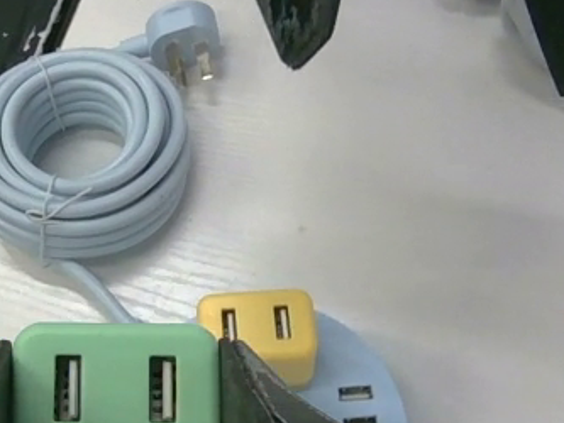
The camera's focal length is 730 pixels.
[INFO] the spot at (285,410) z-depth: 0.104 metres
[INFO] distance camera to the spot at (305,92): 0.385 metres
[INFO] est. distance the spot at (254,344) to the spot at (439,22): 0.226 metres
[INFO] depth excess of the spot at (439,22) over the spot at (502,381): 0.082 metres
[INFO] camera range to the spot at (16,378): 0.129 metres
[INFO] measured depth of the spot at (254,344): 0.249 metres
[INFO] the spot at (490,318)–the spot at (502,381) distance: 0.027 metres
